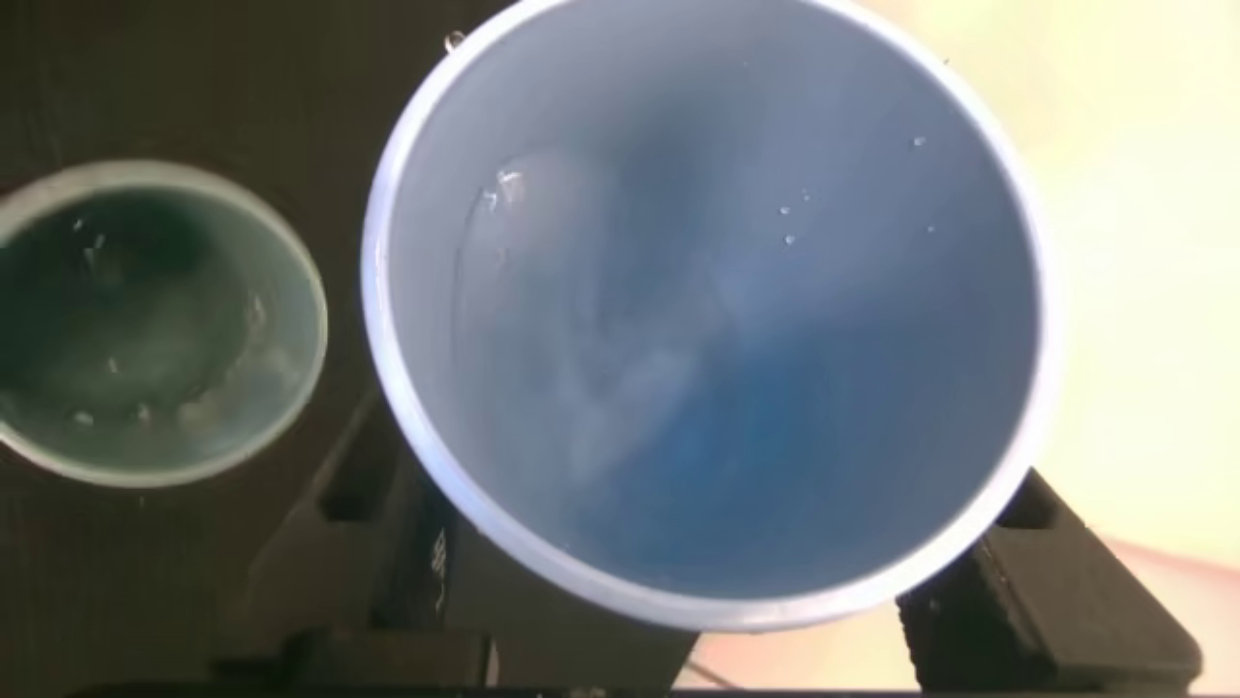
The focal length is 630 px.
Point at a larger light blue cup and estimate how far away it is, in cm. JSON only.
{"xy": [717, 291], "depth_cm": 13.1}
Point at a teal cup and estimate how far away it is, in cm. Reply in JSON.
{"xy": [157, 318], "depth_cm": 21.6}
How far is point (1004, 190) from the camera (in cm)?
8.3
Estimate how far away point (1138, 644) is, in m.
0.06
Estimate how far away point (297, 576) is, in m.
0.07
